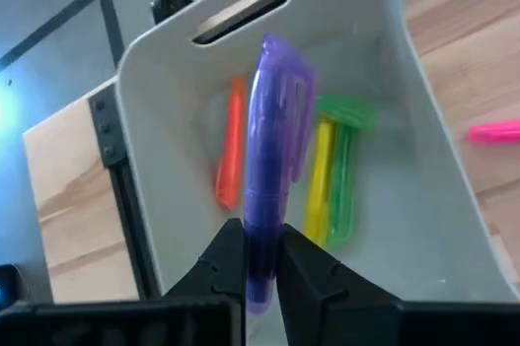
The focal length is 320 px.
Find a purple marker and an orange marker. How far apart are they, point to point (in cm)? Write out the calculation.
Purple marker: pixel (270, 169), depth ≈ 8.4 cm
Orange marker: pixel (230, 146), depth ≈ 20.7 cm
Difference in the image plane ≈ 2.3 cm
Depth difference = 20.7 − 8.4 = 12.3 cm
Total distance = √(difference in the image plane² + depth difference²) = √(2.3² + 12.3²) = 12.5 cm
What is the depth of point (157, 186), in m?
0.165
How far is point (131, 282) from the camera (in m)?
0.250
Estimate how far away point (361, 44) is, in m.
0.189
